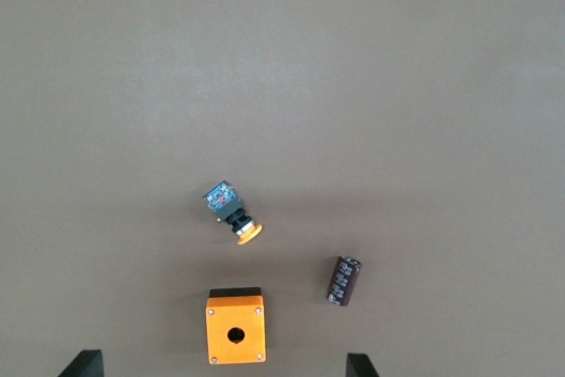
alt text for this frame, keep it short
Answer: Small electrical parts on a plain surface
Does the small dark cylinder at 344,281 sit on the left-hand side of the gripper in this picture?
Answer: No
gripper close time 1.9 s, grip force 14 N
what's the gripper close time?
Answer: 1.9 s
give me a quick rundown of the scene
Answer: Three loose parts sit on a plain grey-brown surface: an orange box with a round hole, a switch-like part with an orange end, and a dark cylinder with light printing. Two dark gripper tips poke in at the bottom edge, and nothing is being held.
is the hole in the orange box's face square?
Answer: No, it's round.
